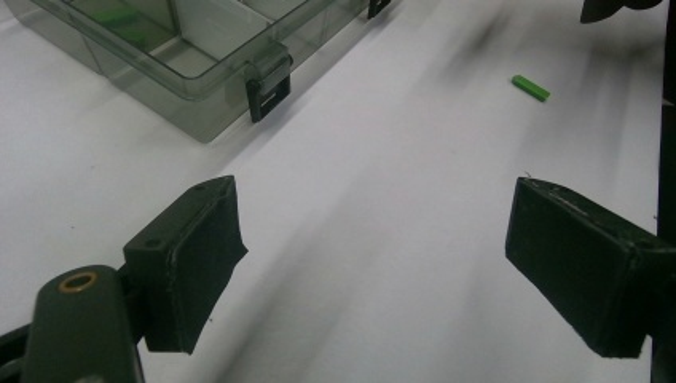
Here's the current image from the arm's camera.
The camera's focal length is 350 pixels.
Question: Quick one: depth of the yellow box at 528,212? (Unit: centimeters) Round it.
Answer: No yellow box in view

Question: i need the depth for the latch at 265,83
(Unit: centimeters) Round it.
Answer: 15 cm

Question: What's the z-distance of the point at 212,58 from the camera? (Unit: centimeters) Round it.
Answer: 19 cm

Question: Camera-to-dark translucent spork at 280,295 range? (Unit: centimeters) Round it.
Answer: Dark translucent spork not visible

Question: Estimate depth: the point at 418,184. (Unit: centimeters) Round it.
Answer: 17 cm

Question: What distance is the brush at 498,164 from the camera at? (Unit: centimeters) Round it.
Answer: Not in view

